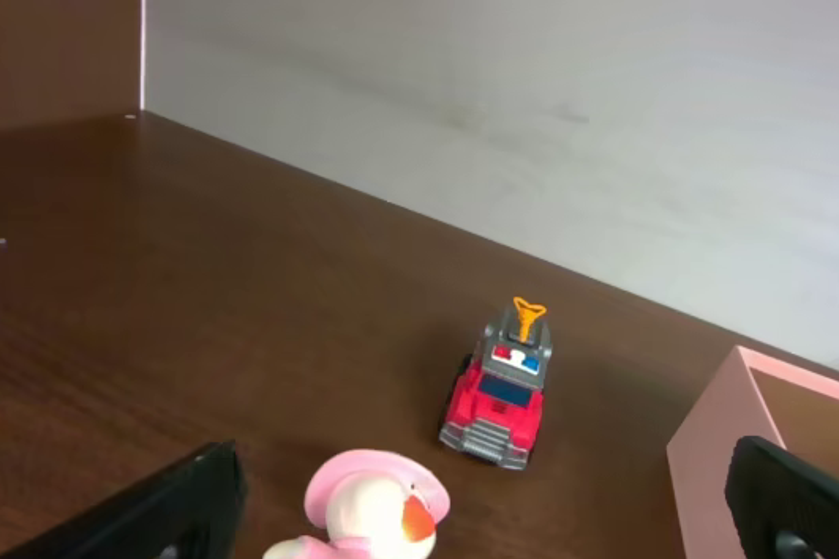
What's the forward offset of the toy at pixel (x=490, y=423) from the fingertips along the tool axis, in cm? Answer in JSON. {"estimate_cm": 16.9}
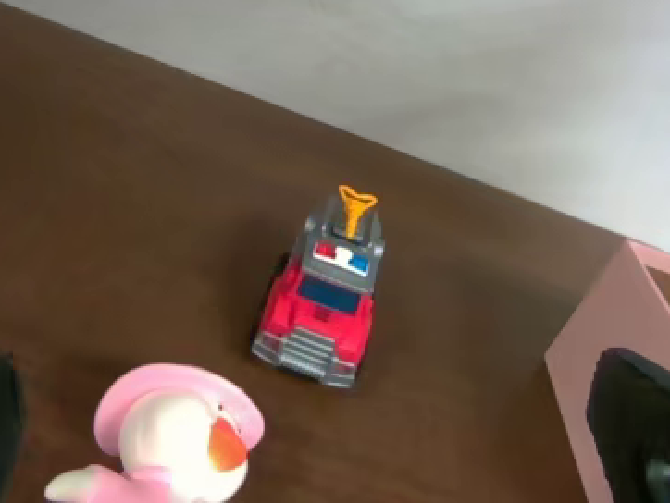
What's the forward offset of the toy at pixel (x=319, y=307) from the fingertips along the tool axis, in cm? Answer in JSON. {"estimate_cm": 17.9}
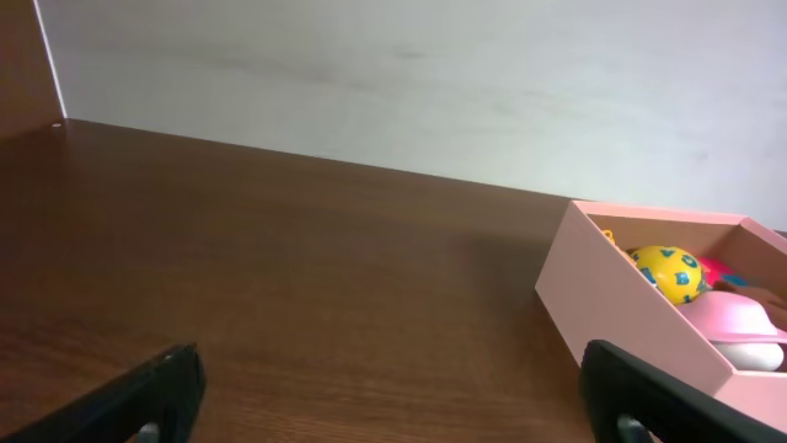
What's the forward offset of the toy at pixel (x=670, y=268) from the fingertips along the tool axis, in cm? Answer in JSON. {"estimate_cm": 22.4}
